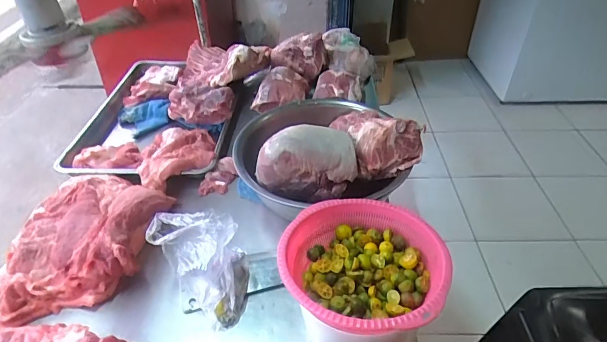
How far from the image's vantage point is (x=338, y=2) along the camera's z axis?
2278mm

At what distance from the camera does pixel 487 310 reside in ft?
4.64

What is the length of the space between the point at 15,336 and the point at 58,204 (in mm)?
285

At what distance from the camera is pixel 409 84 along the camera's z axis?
271.4cm

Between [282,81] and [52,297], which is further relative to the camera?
[282,81]

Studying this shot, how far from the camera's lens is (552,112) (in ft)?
7.91

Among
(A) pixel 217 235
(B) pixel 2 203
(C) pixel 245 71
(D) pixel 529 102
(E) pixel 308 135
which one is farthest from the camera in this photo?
(D) pixel 529 102

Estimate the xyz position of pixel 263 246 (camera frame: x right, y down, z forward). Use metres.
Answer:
(-0.083, 0.154, 0.830)

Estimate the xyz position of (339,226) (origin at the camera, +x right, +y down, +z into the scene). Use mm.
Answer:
(59, 91, 663)

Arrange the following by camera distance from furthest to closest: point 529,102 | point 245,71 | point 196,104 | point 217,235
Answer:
point 529,102
point 245,71
point 196,104
point 217,235

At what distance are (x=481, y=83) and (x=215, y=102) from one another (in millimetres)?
2131

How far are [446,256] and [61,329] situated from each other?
594mm

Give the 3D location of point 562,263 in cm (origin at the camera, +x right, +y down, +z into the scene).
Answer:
(102.1, 36.6, 159.2)

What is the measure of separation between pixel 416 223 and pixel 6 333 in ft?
2.13

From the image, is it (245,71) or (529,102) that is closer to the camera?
(245,71)

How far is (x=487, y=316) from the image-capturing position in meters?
1.40

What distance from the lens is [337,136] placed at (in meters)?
0.80

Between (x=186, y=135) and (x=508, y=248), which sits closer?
(x=186, y=135)

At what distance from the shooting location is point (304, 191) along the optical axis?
0.80m

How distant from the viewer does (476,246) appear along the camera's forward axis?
1.64 metres

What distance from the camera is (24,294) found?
0.69 m

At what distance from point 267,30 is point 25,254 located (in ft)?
7.80

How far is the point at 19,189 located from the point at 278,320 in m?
2.02
